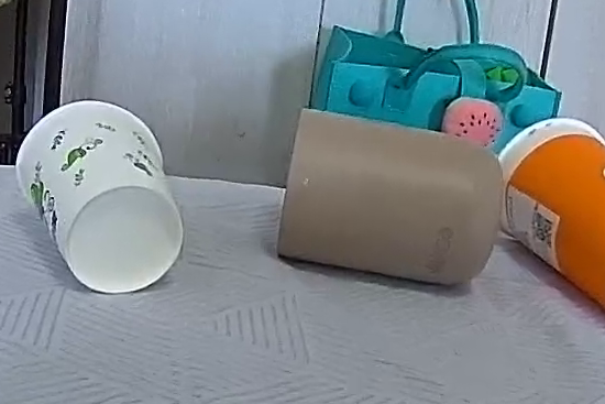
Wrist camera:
Operator: If the robot exchanged the positions of the orange paper cup located at column 580, row 209 and the beige cup located at column 384, row 199, would the orange paper cup located at column 580, row 209 appear on the left or right of the beige cup located at column 384, row 199?
Options: left | right
Robot: left
Operator: If I put my fingers on the right side of the orange paper cup located at column 580, row 209, from the camera's view, are they between the orange paper cup located at column 580, row 209 and the beige cup located at column 384, row 199?
Options: yes | no
Robot: no
